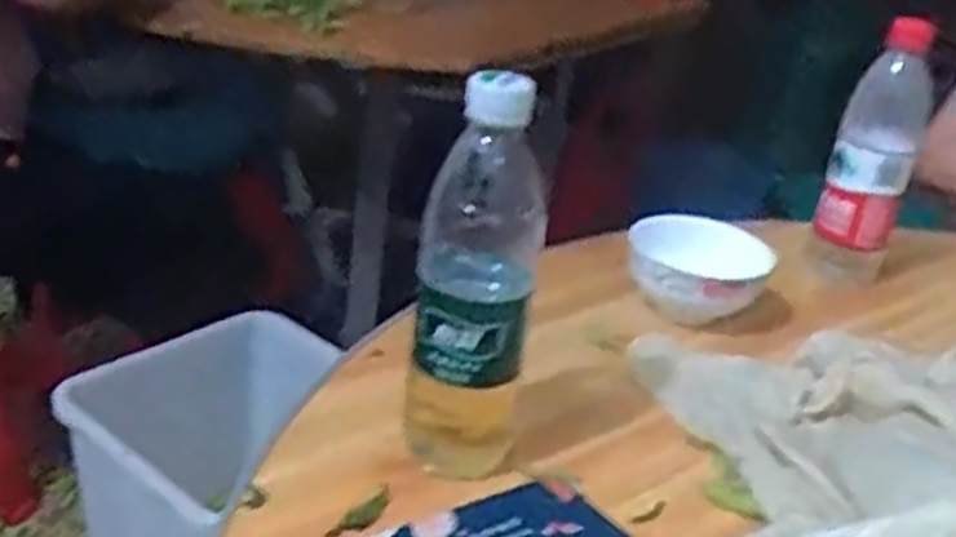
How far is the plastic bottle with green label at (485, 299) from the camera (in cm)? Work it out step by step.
Edge pixels: (506, 69), (441, 477)
True size: about 22.5 cm
Size in pixels = sqrt((506 - 441)^2 + (477 - 69)^2) = 413 px
Focal length: about 1020 px
Distance from the camera = focal length * true size / size in pixels = 1020 * 22.5 / 413 = 55.6 cm
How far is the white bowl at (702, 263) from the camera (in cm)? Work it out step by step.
Edge pixels: (628, 261), (778, 261)
True size: about 11.5 cm
Size in pixels = 778 - 628 = 150 px
Distance from the camera = focal length * true size / size in pixels = 1020 * 11.5 / 150 = 78.2 cm
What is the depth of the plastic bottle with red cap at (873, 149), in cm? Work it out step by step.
Edge pixels: (915, 16), (836, 283)
True size: about 23.7 cm
Size in pixels = sqrt((915 - 836)^2 + (283 - 16)^2) = 278 px
Distance from the camera = focal length * true size / size in pixels = 1020 * 23.7 / 278 = 87.0 cm
